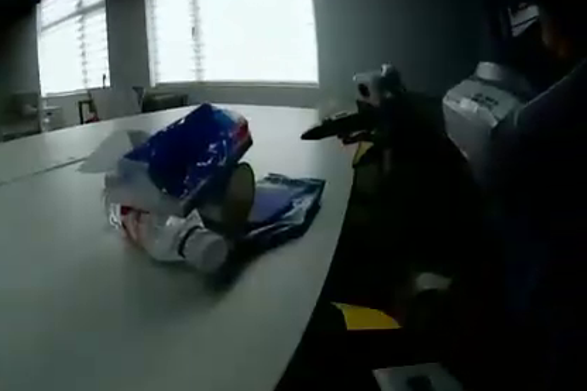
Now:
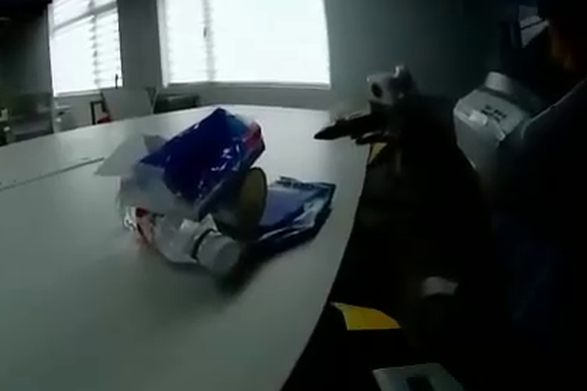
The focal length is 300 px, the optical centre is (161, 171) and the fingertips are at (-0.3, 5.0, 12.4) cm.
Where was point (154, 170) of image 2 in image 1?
[138, 165]
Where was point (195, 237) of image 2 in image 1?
[181, 234]
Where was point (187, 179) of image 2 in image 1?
[172, 175]
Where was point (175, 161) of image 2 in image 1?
[160, 156]
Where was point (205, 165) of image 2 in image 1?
[190, 160]
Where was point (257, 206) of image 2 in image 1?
[245, 202]
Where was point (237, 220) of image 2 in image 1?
[224, 216]
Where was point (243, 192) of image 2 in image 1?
[230, 188]
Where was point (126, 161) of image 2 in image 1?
[110, 157]
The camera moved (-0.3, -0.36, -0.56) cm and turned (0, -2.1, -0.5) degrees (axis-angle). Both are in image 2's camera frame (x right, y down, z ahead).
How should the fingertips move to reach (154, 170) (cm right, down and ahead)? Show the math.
Match in image 1: (138, 165)
Lens distortion: small
With the camera's turn undone = (138, 165) rotated by (0, 2.1, 0.5) degrees = (149, 165)
Parallax in x = 149 - 154 = -5 px, too small to triangulate
Depth by eye ~ 26.4 cm
Right of the camera = (x - centre x) * depth / focal length = (154 - 161) * 26.4 / 300 = -0.6 cm
Down from the camera = (y - centre y) * depth / focal length = (170 - 171) * 26.4 / 300 = -0.1 cm
From the fingertips = (right, down, depth) - fingertips = (-0.6, -0.1, 26.4) - (-0.3, 5.0, 12.4) = (-0.3, -5.1, 14.0) cm
Between the fingers? no
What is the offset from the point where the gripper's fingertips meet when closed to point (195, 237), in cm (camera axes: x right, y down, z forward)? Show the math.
Match in image 1: (181, 234)
Lens distortion: small
With the camera's turn undone = (181, 234) rotated by (0, 2.1, 0.5) degrees = (192, 234)
Parallax in x = 192 - 195 = -3 px, too small to triangulate
Depth by eye ~ 26.7 cm
Right of the camera = (x - centre x) * depth / focal length = (195 - 161) * 26.7 / 300 = 3.0 cm
Down from the camera = (y - centre y) * depth / focal length = (237 - 171) * 26.7 / 300 = 5.9 cm
From the fingertips = (right, down, depth) - fingertips = (3.0, 5.9, 26.7) - (-0.3, 5.0, 12.4) = (3.3, 0.9, 14.3) cm
Between the fingers? no
